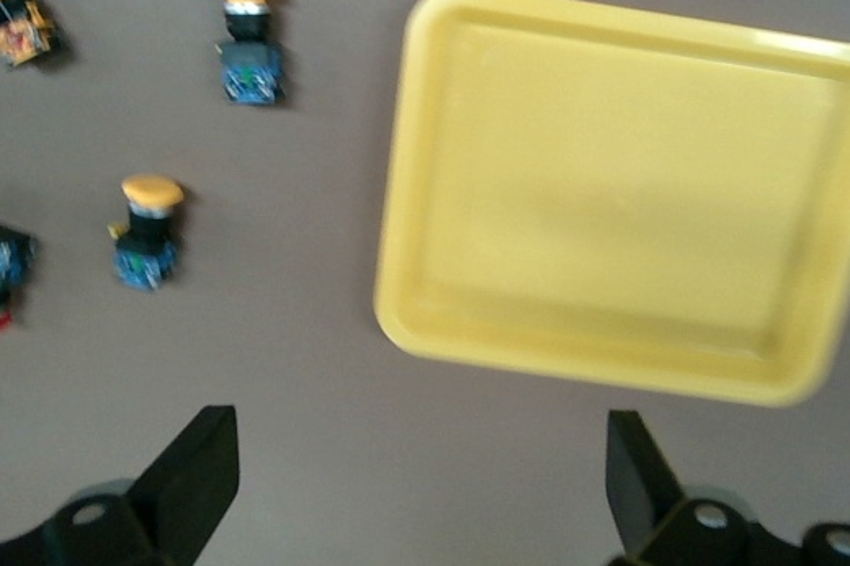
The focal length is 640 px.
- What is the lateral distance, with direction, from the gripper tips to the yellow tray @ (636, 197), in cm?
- 13.4 cm right or so.
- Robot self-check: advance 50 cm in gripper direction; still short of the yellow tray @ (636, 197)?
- No
